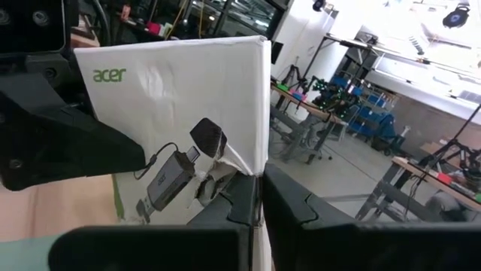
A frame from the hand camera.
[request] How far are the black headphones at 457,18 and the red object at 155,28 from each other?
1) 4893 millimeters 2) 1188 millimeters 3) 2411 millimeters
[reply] 1
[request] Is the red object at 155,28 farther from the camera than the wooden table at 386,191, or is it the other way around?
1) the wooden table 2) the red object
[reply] 2
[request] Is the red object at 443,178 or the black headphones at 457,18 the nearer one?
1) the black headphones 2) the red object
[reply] 2
